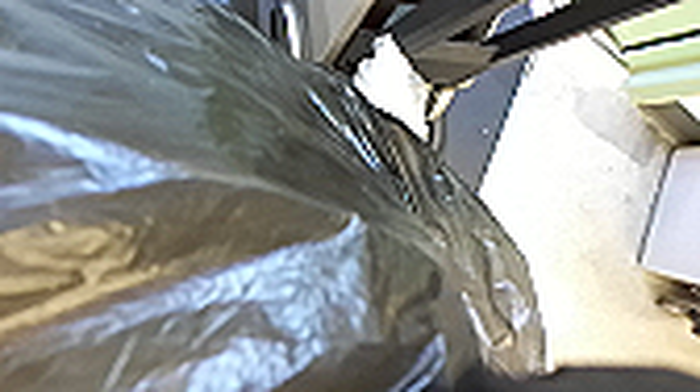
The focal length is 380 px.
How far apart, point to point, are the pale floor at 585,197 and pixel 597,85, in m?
0.339 metres.
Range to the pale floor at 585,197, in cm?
116.7 centimetres.
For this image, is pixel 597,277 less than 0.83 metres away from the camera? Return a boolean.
False
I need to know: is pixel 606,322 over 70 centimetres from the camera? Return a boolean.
True
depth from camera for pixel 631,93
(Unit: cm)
117.5 centimetres.
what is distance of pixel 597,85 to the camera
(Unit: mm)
1128 millimetres.
